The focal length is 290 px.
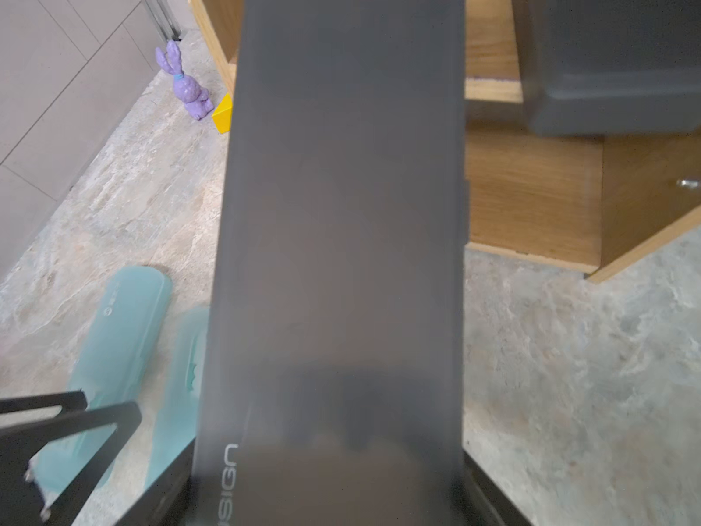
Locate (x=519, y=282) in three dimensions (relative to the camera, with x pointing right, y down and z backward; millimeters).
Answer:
(162, 18, -304)

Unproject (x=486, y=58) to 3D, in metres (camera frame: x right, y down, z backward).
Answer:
(0.078, -0.111, -0.184)

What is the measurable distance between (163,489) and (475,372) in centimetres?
26.7

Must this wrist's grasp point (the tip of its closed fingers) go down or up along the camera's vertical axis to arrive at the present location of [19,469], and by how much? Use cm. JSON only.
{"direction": "down", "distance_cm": 4.6}

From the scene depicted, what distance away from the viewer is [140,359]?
0.295 meters

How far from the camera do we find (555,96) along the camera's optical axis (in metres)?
0.136

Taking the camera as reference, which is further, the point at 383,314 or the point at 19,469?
the point at 19,469

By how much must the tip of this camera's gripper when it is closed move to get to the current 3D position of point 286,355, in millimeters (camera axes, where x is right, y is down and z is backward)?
(-8, -31, 18)

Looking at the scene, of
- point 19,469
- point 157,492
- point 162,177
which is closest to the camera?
point 157,492

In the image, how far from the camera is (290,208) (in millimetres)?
85

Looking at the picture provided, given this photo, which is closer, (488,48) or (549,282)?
(488,48)

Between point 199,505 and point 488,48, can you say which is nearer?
point 199,505

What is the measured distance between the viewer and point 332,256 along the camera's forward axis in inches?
3.23

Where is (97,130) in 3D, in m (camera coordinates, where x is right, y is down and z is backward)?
(-0.472, -0.230, -0.511)

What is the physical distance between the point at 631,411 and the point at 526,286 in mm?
114

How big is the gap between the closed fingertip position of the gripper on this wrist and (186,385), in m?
0.253

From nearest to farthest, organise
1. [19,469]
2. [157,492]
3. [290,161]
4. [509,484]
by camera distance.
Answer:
[157,492] < [290,161] < [19,469] < [509,484]

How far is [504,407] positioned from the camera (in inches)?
10.36

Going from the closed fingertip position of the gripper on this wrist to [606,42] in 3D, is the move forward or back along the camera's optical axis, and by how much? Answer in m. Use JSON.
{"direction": "forward", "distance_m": 0.043}

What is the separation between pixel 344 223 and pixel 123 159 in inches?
20.96

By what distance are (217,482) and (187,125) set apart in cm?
52.1

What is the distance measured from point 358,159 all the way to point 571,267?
11.15 inches

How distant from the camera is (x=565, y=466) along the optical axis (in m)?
0.243

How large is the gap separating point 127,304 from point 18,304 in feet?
0.646

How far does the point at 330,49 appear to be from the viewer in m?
0.096

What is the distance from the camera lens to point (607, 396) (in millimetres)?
261

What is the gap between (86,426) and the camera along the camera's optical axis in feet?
0.541
